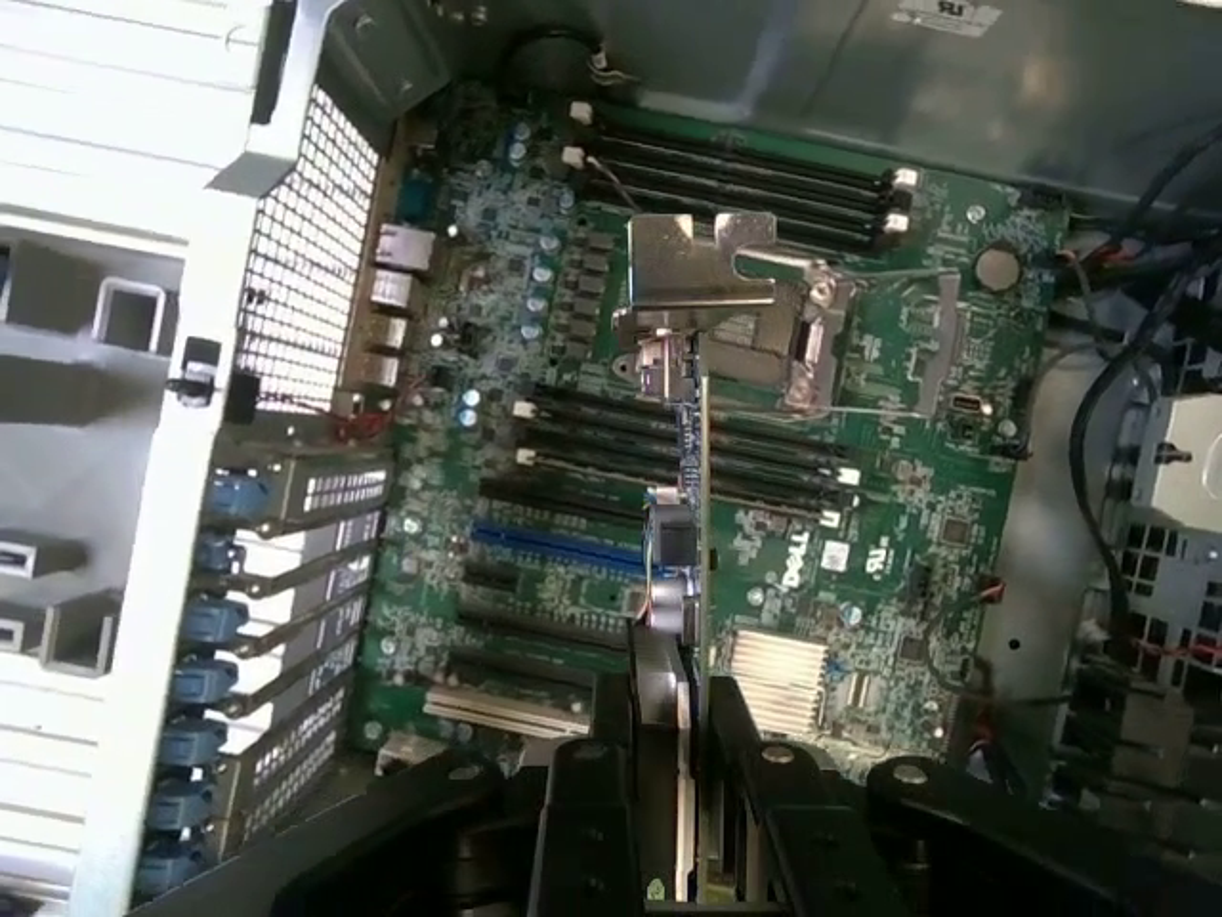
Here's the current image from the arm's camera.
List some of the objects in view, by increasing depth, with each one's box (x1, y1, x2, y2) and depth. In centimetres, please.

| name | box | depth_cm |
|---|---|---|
| black cable | [1085, 124, 1222, 262] | 27.9 |
| black cable | [1014, 340, 1098, 457] | 33.1 |
| black cable | [1144, 176, 1218, 245] | 33.9 |
| black cable | [1054, 250, 1195, 298] | 33.9 |
| black cable | [968, 741, 1025, 797] | 34.5 |
| black cable | [922, 594, 1073, 707] | 34.5 |
| black cable | [1048, 309, 1125, 346] | 34.6 |
| green motherboard | [351, 86, 1067, 776] | 34.8 |

